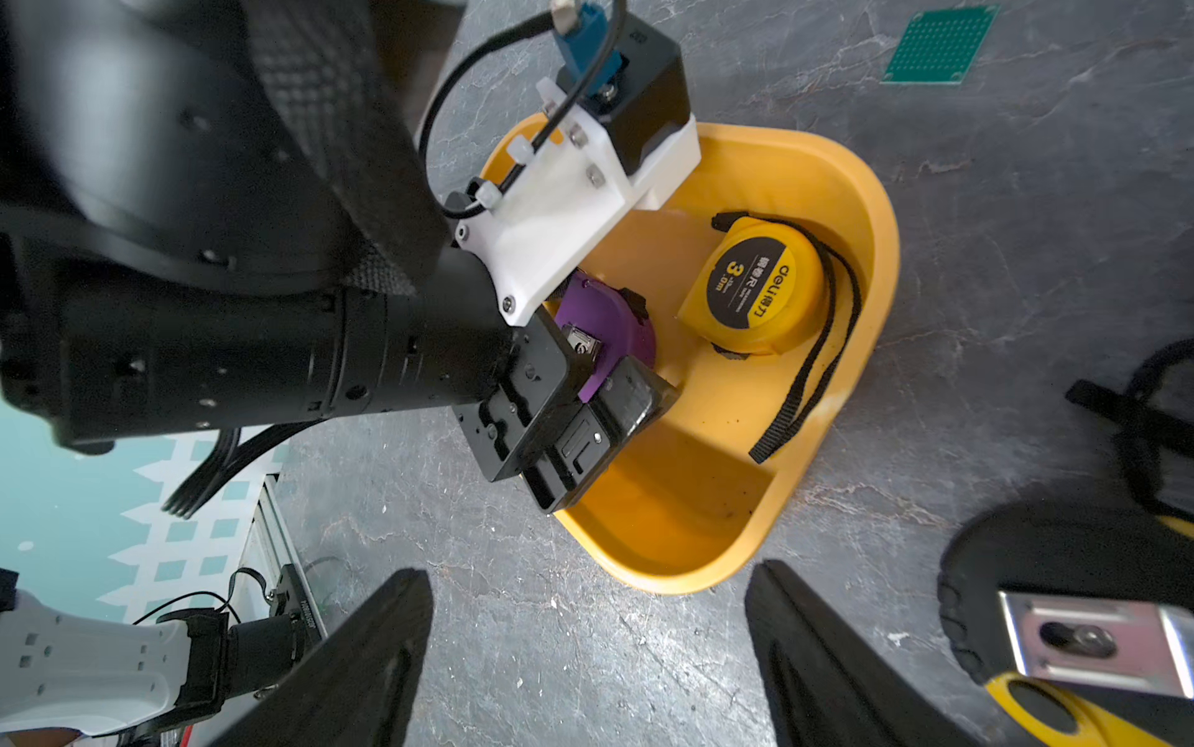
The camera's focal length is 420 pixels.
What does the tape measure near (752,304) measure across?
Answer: 2.1 inches
